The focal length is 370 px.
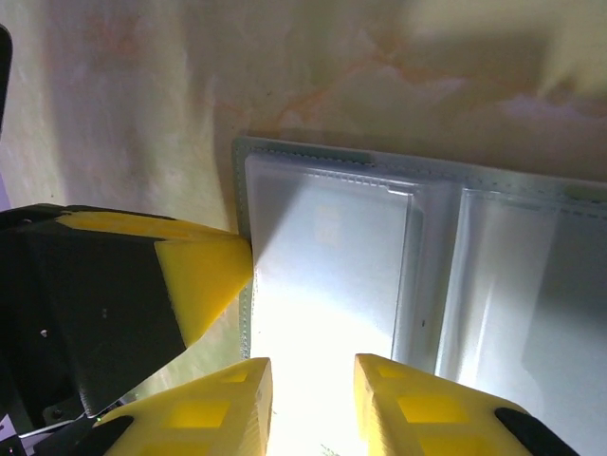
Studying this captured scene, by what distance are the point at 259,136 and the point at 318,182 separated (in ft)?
0.128

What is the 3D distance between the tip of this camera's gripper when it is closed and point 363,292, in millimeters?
25

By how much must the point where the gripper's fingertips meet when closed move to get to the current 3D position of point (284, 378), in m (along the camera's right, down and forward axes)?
(-0.010, 0.020, 0.046)

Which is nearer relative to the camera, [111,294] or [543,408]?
[543,408]

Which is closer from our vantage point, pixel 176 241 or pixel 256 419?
pixel 256 419

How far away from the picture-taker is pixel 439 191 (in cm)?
8.0

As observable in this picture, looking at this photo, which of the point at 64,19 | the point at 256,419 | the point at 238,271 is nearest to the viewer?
the point at 256,419

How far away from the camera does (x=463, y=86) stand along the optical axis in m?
0.081

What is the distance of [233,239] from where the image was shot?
13.0 cm

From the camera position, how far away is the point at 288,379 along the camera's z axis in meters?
0.137

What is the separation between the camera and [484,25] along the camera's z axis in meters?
0.075

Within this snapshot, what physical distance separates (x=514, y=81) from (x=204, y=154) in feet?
0.374

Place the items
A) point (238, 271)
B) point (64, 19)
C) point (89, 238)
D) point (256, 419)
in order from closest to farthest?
1. point (256, 419)
2. point (89, 238)
3. point (238, 271)
4. point (64, 19)

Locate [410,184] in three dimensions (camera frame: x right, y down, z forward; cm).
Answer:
(2.3, -1.0, 8.2)

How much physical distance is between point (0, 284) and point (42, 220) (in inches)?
1.04

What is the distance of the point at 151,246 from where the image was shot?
0.352 feet

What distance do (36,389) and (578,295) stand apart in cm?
14.3

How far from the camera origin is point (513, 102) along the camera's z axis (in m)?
0.075

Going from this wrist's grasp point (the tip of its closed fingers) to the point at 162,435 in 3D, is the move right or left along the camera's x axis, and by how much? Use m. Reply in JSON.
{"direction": "left", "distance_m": 0.025}

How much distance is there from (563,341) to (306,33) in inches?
3.86

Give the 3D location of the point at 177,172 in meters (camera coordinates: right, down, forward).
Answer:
(-0.059, -0.026, 0.169)

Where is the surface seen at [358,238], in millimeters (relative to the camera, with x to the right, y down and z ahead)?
(13, 3, 96)

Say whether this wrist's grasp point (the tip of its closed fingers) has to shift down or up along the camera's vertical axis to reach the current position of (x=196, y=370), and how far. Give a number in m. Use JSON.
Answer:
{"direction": "down", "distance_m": 0.046}

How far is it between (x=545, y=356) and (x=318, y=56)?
3.64 inches

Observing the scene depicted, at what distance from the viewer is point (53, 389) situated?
111mm

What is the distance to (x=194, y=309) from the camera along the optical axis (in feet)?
0.381

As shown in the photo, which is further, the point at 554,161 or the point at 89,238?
the point at 89,238
